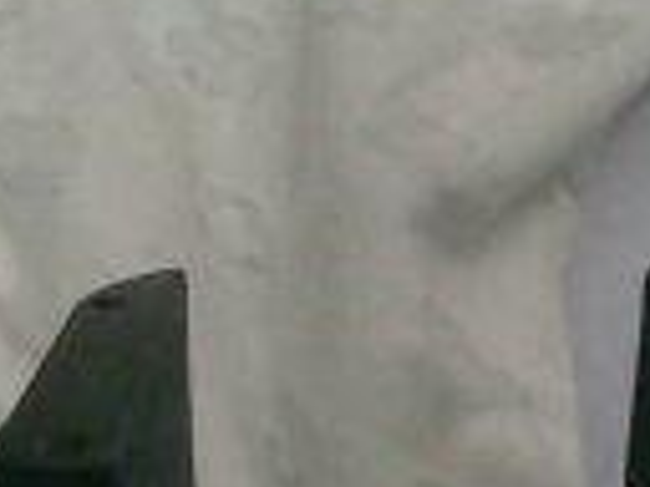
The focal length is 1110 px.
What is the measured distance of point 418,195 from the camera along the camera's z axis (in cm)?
16.4

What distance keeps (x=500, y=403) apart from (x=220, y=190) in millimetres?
52

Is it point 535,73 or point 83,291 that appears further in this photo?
point 535,73

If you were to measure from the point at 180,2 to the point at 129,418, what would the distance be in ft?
0.396

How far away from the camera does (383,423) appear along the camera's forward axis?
145mm

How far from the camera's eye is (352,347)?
5.96 inches

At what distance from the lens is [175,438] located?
0.091 m

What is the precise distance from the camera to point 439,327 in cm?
15.3

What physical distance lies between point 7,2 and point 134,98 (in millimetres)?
31

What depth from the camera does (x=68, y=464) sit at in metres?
0.070

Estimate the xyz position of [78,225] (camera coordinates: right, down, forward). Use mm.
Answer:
(-36, -2, 161)

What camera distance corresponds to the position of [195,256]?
0.520 feet

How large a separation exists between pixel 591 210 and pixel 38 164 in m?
0.083

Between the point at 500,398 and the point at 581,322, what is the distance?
0.057 feet

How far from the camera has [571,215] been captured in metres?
0.163

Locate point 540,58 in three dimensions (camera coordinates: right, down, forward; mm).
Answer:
(34, -29, 178)

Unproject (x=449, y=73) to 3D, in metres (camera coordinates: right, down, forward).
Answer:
(0.020, -0.027, 0.176)

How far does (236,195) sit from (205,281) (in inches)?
0.61

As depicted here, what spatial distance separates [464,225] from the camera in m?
0.162
